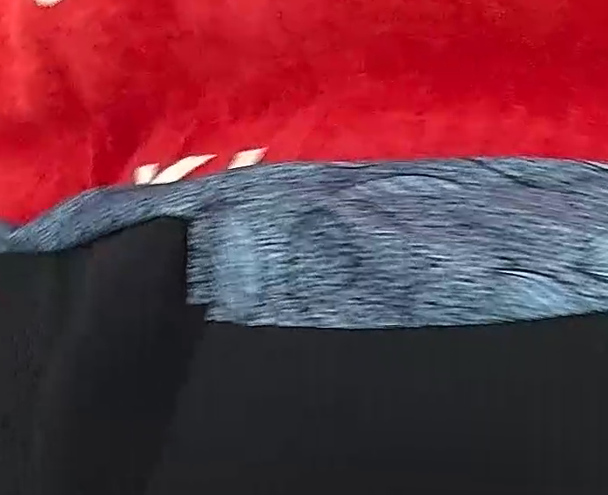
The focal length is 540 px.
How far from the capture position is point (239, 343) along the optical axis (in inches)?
7.02

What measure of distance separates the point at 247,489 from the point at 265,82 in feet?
0.641

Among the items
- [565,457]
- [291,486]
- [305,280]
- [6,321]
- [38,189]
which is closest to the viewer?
[565,457]

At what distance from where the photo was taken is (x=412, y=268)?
6.32 inches

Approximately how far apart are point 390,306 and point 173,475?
0.089m

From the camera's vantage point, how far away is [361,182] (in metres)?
0.192

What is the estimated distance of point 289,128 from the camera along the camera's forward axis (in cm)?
27.8

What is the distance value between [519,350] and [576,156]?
11.3 centimetres

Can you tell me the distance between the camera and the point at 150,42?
0.259m

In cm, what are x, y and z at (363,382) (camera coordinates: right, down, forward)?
(1.7, 3.9, 15.3)

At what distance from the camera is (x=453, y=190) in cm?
18.0

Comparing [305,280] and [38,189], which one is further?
[38,189]

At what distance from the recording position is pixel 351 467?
14.0 centimetres

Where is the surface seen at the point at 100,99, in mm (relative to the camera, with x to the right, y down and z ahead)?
(-121, -93, 302)

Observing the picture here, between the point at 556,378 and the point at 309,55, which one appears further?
the point at 309,55

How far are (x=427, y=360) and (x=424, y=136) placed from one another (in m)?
0.127

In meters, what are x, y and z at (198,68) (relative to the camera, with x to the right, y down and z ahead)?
(-0.056, -0.095, 0.270)

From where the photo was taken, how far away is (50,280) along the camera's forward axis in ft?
0.838

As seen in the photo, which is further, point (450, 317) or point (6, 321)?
point (6, 321)

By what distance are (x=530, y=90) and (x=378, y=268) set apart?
126mm

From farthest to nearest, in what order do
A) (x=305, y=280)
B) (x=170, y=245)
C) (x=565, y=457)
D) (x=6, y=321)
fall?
1. (x=6, y=321)
2. (x=170, y=245)
3. (x=305, y=280)
4. (x=565, y=457)

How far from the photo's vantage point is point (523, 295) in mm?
146

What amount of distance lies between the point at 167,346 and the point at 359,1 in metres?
0.158
